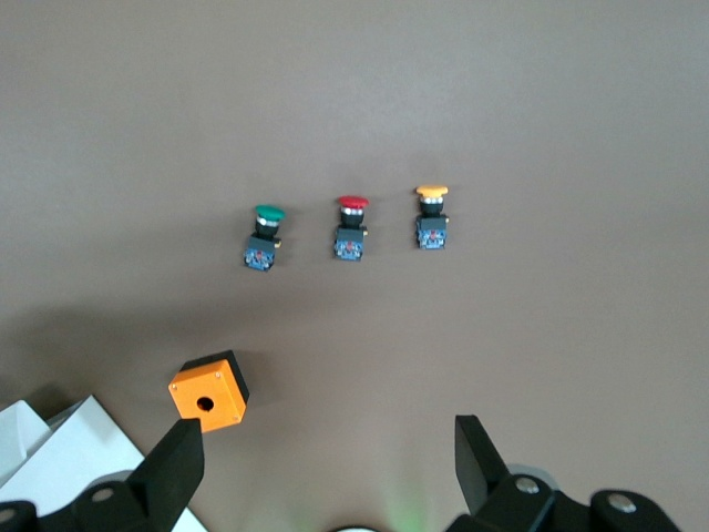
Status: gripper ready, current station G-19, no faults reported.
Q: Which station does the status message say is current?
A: The current station is G-19.
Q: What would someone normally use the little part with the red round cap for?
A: It looks like a push button, which is normally pressed to switch or signal something in an electrical circuit.
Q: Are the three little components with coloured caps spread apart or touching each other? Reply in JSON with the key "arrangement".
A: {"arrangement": "spread apart"}
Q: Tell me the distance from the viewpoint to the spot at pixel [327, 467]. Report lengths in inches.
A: 25.7 inches, roughly.
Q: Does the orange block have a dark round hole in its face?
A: Yes, it does.
